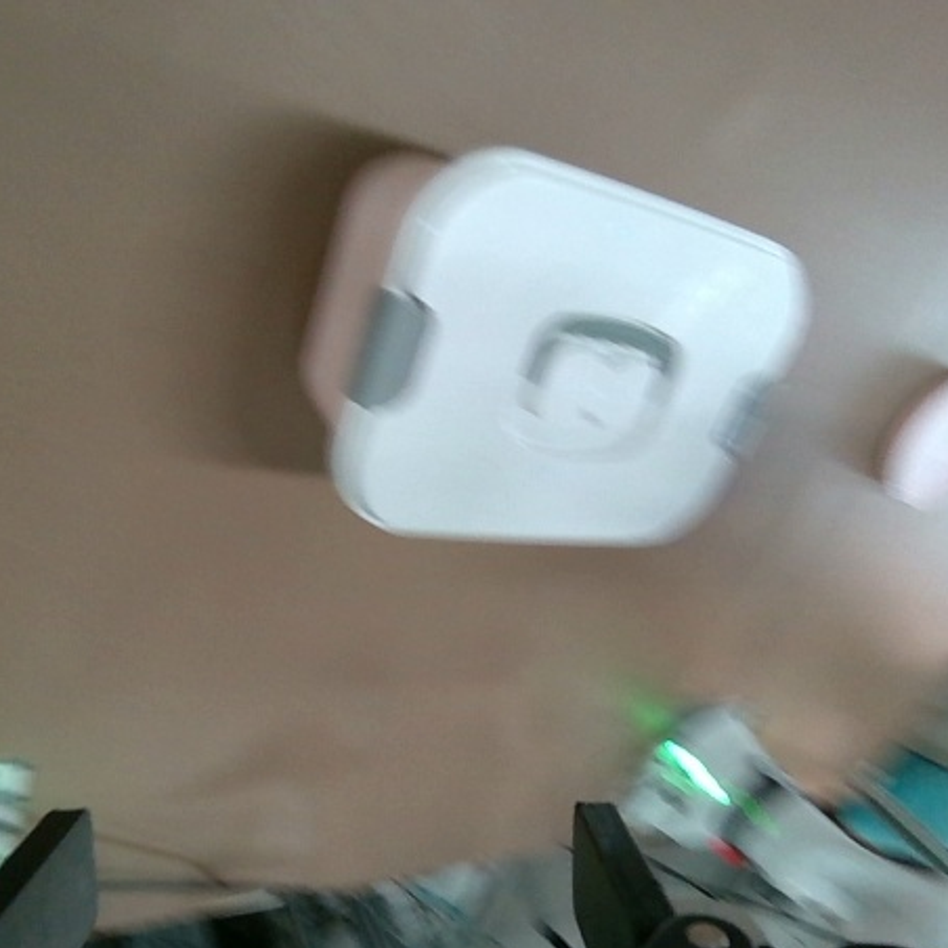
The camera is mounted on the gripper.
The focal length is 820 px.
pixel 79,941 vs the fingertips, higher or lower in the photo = Lower.
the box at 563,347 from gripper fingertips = 390 mm.
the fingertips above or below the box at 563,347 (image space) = Below.
